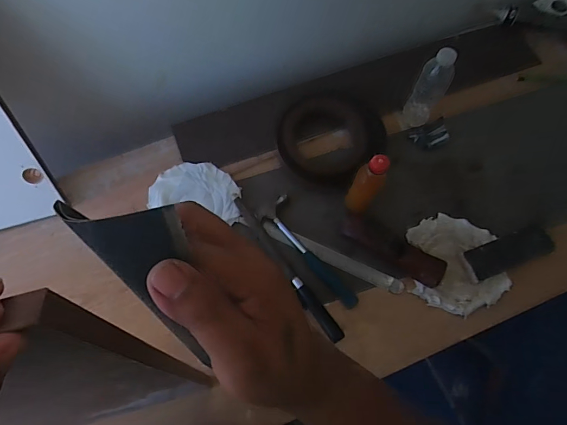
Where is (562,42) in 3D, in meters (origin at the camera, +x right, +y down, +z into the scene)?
(0.629, -0.385, 0.937)

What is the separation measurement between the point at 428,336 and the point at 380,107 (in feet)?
1.596

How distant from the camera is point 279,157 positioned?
81.6 centimetres

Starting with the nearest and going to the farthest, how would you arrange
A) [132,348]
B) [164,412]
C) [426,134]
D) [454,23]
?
[132,348]
[164,412]
[426,134]
[454,23]

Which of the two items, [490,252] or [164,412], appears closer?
[164,412]

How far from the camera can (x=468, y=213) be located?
2.688 feet

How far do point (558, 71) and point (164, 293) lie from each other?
1056 mm

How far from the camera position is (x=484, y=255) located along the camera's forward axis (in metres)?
0.839

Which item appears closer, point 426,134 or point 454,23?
point 426,134

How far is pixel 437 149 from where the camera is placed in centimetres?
83.2

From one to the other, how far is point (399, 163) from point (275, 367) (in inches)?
26.17

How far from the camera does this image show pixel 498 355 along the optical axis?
4.021 ft

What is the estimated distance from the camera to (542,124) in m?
0.855

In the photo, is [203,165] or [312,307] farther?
[203,165]

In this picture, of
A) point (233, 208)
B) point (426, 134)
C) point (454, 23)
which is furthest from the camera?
point (454, 23)

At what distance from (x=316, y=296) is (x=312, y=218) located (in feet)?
0.525

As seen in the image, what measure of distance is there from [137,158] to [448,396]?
1.113 meters

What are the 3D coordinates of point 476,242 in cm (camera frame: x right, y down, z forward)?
(35.2, 5.5, 74.9)

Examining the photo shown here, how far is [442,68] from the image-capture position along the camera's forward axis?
0.739 meters

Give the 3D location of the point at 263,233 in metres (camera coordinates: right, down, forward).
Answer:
(-0.039, 0.039, 0.742)

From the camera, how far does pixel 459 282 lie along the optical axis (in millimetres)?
725

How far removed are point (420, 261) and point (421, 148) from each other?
265 millimetres

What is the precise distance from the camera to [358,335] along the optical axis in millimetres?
695
